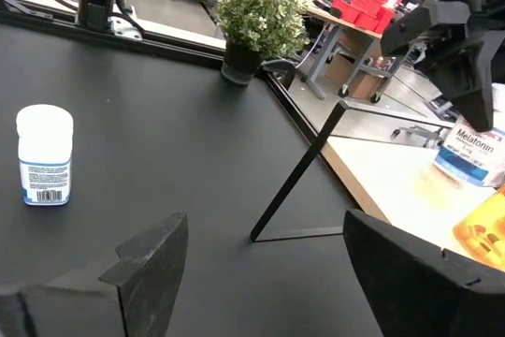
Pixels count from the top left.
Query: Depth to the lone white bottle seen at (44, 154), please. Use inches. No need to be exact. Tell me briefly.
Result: The lone white bottle seen at (44, 154) appears at a camera distance of 10 inches.
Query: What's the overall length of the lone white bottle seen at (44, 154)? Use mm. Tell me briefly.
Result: The physical length of the lone white bottle seen at (44, 154) comes to roughly 92 millimetres.
